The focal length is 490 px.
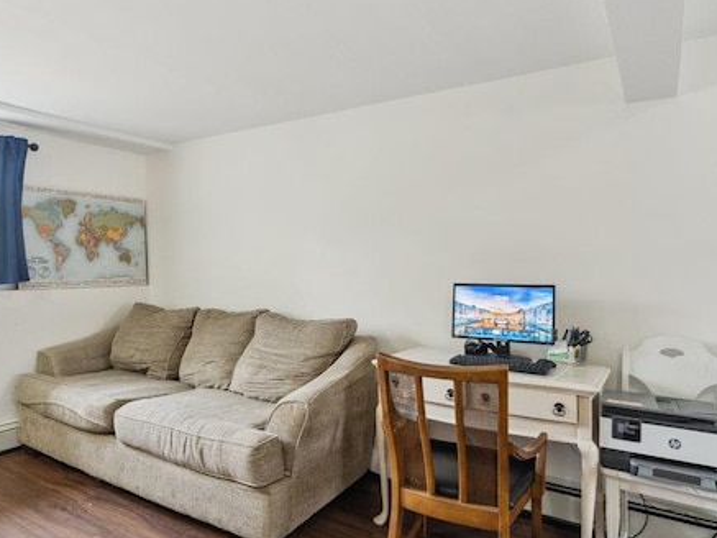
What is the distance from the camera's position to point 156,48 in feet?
7.02

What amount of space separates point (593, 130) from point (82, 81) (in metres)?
2.58

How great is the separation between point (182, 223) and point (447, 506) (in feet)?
9.59

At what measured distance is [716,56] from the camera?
223 centimetres

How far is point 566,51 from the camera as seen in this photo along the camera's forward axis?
91.5 inches

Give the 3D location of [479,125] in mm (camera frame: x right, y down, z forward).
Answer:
(637, -768, 2698)

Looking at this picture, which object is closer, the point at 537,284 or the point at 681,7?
the point at 681,7

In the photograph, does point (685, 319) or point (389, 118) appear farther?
point (389, 118)

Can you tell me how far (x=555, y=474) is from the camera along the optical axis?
8.34 feet

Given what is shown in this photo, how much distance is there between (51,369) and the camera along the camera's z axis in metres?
3.16

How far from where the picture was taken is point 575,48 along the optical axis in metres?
2.29

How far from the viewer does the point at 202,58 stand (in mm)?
2263

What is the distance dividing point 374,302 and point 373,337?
0.68ft

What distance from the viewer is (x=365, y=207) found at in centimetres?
304

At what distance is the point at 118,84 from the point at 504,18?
1.94m

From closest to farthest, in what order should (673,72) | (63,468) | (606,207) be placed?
1. (673,72)
2. (606,207)
3. (63,468)

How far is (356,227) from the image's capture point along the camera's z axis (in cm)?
307

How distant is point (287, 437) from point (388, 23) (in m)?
1.81

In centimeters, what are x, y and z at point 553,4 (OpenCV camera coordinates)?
(72, -98, 189)

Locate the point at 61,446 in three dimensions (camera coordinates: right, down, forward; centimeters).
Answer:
(-177, 106, 281)

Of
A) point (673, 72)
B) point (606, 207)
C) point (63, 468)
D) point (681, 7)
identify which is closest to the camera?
point (681, 7)

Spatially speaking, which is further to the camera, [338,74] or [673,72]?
[338,74]

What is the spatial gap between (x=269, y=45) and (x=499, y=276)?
1.60 m
